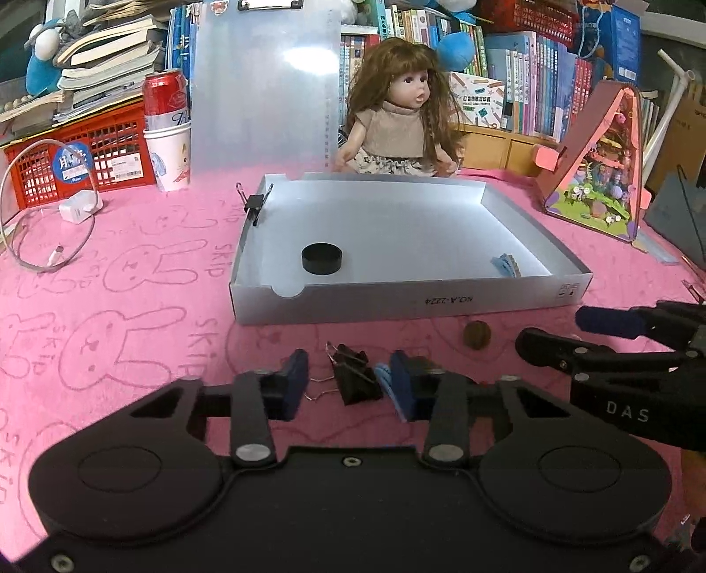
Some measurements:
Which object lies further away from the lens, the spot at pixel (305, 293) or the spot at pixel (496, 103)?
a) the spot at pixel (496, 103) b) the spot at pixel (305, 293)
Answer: a
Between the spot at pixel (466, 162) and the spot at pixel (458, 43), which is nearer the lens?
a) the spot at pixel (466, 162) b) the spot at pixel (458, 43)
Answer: b
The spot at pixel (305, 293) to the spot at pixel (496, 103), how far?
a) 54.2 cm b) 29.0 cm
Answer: a
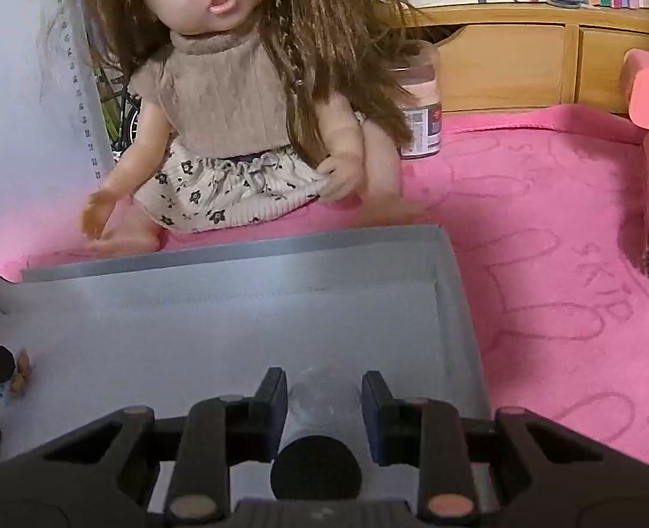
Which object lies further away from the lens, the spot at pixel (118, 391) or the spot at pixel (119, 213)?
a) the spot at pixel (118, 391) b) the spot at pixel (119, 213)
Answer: b
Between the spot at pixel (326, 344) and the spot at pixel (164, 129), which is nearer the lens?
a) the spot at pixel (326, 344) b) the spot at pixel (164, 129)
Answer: a
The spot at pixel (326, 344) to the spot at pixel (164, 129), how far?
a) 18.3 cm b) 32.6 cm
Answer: a
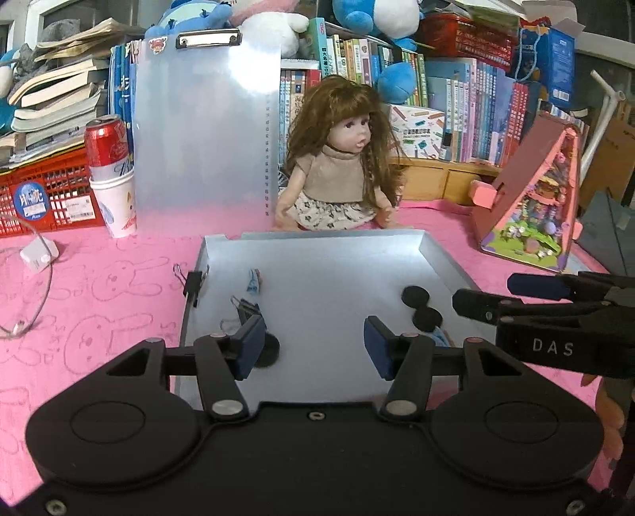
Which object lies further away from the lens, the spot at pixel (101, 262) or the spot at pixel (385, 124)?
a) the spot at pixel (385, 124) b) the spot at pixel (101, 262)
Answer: a
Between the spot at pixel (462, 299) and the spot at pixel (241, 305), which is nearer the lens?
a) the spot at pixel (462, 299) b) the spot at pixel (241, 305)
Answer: a
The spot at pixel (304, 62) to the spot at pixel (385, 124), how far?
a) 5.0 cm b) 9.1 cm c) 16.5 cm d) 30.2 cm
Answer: c
